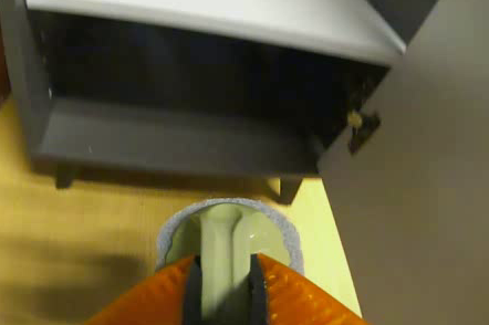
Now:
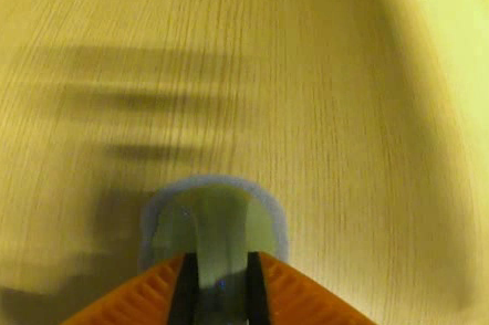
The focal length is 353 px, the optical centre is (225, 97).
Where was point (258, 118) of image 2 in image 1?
hidden
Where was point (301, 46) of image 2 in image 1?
hidden
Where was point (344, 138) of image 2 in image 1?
hidden
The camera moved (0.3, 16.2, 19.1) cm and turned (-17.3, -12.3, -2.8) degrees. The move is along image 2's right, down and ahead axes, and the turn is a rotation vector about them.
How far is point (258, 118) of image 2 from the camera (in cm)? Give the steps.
Same point in image 1: hidden, so can't triangulate
Estimated depth ≈ 22.3 cm
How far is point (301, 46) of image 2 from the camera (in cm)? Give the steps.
Same point in image 1: hidden, so can't triangulate
Estimated depth ≈ 25.5 cm
